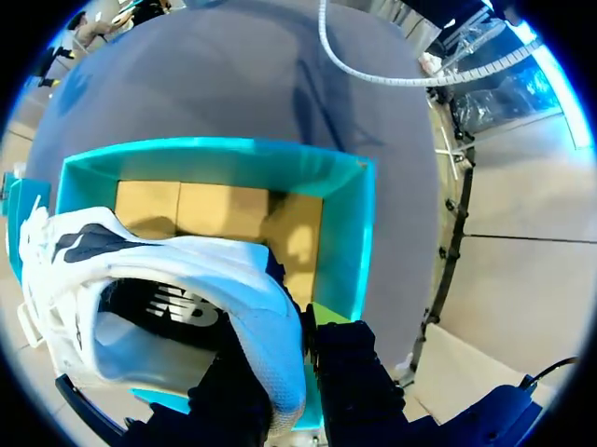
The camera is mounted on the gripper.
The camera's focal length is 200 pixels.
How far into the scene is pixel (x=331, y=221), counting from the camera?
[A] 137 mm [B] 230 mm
B

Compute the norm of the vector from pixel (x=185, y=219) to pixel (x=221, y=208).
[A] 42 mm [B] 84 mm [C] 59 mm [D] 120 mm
C

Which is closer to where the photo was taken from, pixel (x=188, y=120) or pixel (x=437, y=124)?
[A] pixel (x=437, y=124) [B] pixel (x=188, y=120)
B

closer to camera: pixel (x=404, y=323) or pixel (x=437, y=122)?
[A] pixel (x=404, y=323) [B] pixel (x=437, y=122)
A

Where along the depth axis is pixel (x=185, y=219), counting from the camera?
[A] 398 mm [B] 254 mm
B

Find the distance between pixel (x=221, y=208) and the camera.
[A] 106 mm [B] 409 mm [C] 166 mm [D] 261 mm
D

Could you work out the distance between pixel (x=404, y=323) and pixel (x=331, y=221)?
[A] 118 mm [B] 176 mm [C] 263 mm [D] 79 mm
C

